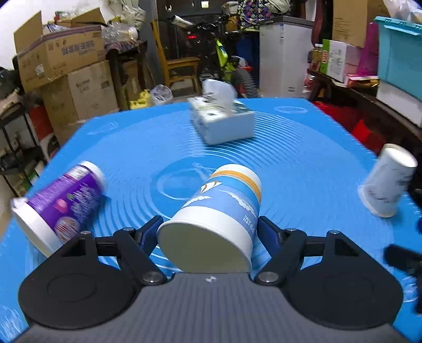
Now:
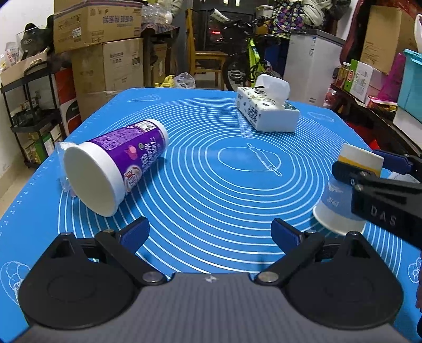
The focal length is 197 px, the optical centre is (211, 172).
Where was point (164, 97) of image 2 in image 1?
[122, 123]
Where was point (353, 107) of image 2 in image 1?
[333, 88]
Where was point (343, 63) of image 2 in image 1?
[315, 45]
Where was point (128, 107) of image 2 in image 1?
[87, 142]
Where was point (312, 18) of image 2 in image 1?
[278, 5]
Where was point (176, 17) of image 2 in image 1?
[142, 31]
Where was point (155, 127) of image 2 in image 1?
[88, 172]
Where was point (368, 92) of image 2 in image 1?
[345, 70]
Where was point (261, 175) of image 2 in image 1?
hidden
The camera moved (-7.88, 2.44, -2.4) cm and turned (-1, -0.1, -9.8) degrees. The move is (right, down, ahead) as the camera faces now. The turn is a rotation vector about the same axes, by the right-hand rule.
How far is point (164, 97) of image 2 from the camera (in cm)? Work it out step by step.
Match in image 1: (122, 123)
Lens distortion: too large to triangulate
Depth by eye ≈ 46.9 cm
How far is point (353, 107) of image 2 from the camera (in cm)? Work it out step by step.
Match in image 1: (333, 88)
Lens distortion: too large to triangulate
Depth by eye ≈ 95.3 cm
